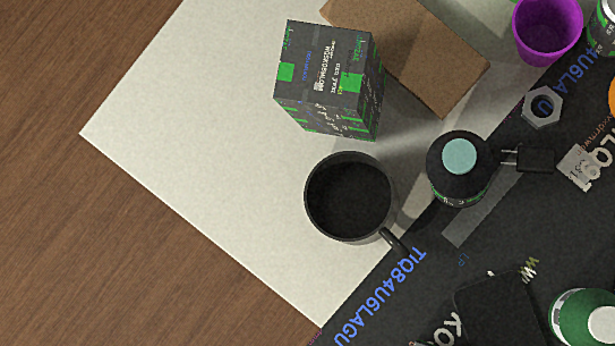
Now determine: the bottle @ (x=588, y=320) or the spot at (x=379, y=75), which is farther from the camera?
The spot at (x=379, y=75)

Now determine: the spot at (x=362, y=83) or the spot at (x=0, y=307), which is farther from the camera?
The spot at (x=0, y=307)

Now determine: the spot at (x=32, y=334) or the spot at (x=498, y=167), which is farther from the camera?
The spot at (x=32, y=334)

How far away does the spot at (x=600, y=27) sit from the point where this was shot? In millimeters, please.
990 mm

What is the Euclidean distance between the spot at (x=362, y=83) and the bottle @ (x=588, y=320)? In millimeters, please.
284 mm

